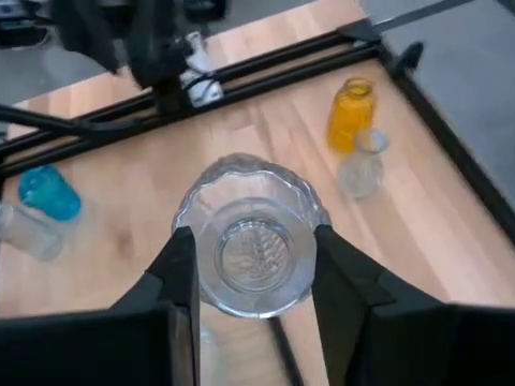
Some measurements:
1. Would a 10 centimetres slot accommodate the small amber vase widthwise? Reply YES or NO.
YES.
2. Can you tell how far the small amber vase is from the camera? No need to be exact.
Depth: 48 centimetres.
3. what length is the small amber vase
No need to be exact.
I make the small amber vase about 11 centimetres.
